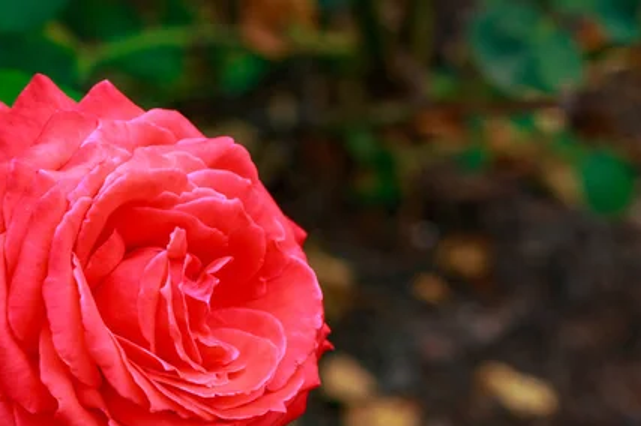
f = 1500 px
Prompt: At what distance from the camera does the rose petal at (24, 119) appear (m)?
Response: 0.354 m.

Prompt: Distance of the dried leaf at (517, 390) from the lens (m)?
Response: 0.804 m.

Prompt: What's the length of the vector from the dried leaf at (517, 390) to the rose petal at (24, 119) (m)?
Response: 0.497 m.

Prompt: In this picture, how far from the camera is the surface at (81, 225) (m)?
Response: 0.329 m.

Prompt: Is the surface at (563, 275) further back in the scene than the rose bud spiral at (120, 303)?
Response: Yes.

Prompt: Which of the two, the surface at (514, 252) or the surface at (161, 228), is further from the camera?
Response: The surface at (514, 252).

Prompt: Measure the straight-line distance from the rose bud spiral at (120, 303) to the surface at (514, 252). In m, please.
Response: 0.621 m.

